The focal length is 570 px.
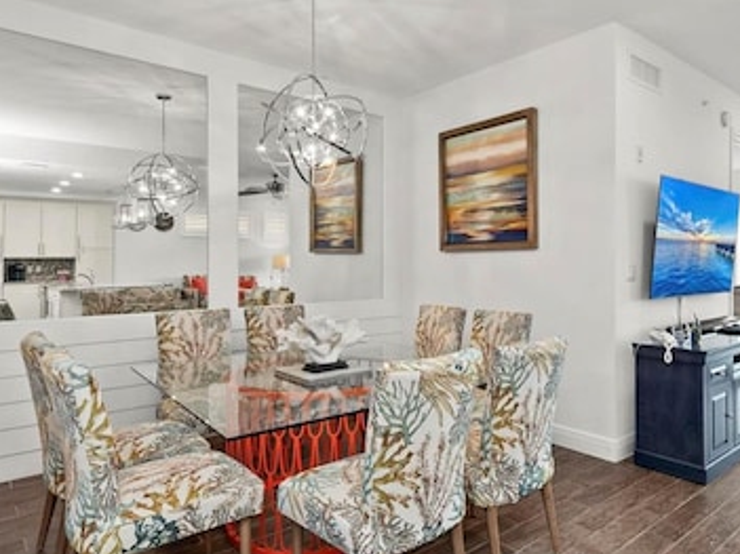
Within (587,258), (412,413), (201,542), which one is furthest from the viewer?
(587,258)

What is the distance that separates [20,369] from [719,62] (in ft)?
17.0

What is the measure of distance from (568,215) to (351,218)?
81.1 inches

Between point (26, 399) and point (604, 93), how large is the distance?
4.00m

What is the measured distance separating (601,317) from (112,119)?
355 cm

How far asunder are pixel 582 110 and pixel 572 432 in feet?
7.23

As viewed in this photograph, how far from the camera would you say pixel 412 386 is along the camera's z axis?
67.8 inches

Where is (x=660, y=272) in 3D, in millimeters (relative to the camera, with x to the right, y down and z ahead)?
(2002, -31, 3679)

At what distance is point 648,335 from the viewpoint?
12.3 ft

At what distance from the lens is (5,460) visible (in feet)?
12.2

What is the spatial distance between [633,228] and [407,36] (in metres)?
2.01

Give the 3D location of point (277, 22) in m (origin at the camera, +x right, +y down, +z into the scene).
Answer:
(-0.56, -1.62, 3.71)

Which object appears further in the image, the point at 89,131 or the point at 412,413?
the point at 89,131

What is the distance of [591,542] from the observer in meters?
2.55

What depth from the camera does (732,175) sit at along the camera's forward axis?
468cm

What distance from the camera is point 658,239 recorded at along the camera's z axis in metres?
3.61

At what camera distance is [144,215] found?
4070 millimetres

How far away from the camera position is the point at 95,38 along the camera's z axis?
3866mm

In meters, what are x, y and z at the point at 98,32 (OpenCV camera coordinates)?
(-1.67, -1.55, 3.87)

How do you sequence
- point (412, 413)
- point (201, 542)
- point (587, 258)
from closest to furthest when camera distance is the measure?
point (412, 413) → point (201, 542) → point (587, 258)

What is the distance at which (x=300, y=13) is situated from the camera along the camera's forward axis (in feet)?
11.7

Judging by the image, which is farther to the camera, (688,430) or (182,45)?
(182,45)

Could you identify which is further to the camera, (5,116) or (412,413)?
(5,116)
